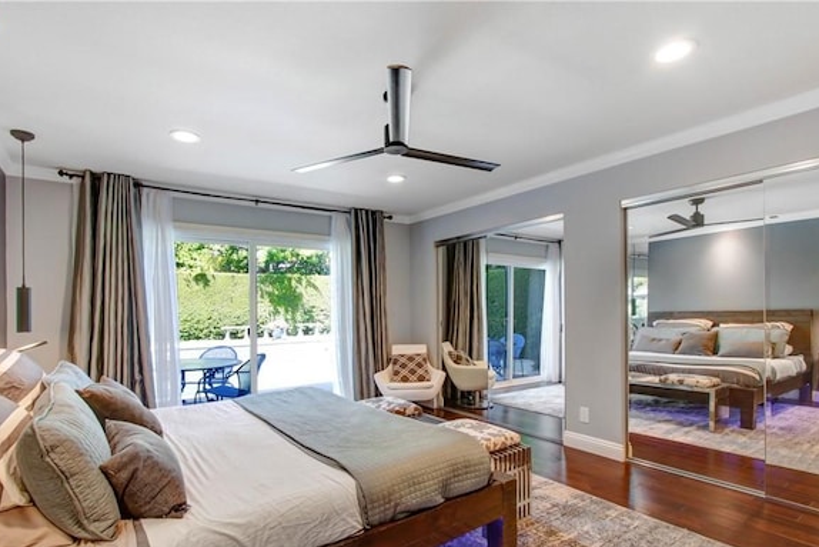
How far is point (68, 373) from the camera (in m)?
2.260
